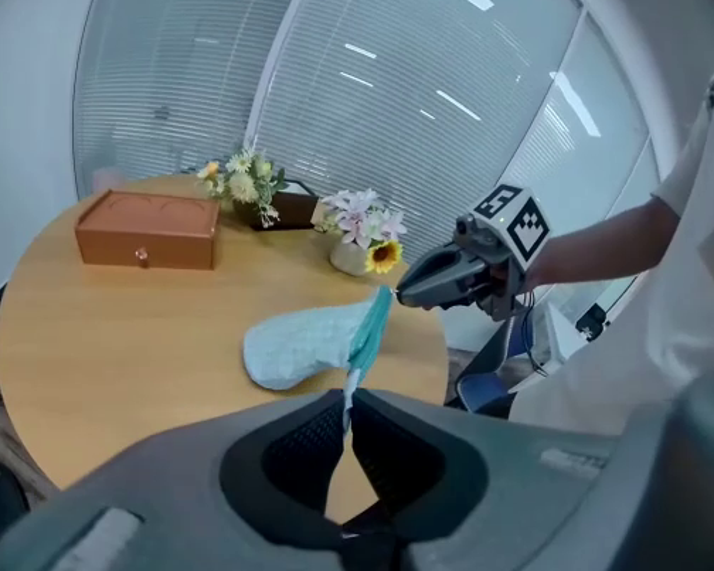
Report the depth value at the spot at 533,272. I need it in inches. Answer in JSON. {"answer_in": 9.2}
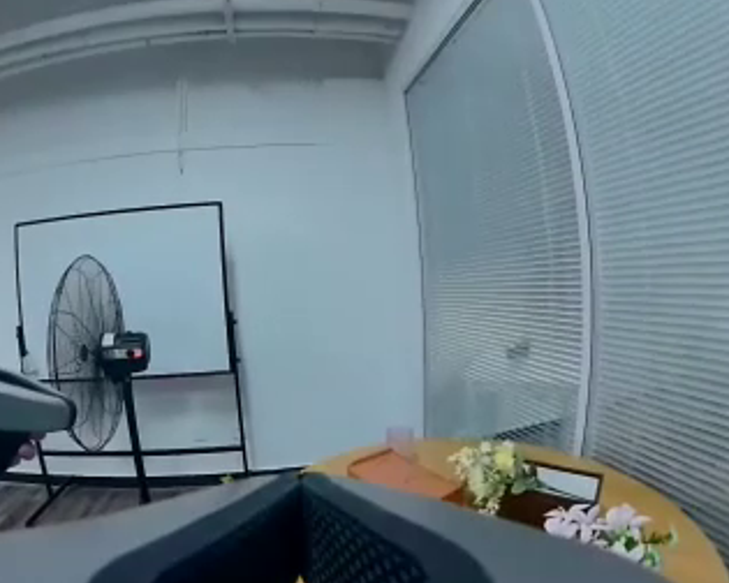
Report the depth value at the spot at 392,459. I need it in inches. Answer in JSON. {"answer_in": 34.1}
